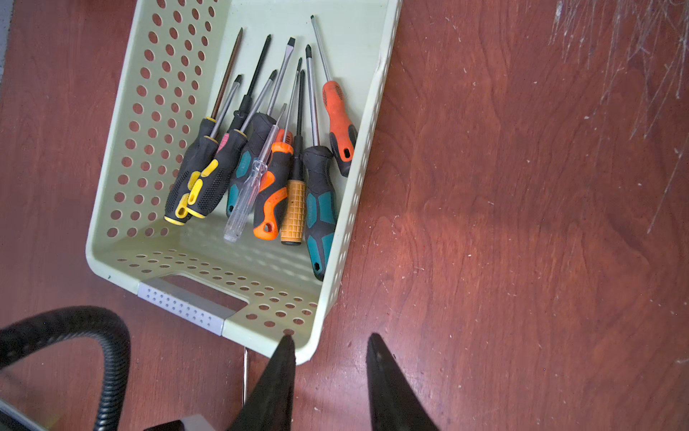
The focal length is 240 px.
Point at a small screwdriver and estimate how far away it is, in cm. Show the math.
Pixel: (259, 166)
Endpoints: (228, 241), (277, 125)
Size in the image = sqrt((277 - 228)^2 + (241 - 125)^2) = 126 px
True size ≈ 11.1 cm
Depth = focal length * true size / size in the image = 240 * 11.1 / 126 = 21.1 cm
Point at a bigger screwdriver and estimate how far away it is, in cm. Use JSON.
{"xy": [199, 153], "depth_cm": 23.7}
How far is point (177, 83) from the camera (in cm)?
23.8
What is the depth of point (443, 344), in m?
0.199
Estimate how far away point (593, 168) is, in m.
0.178
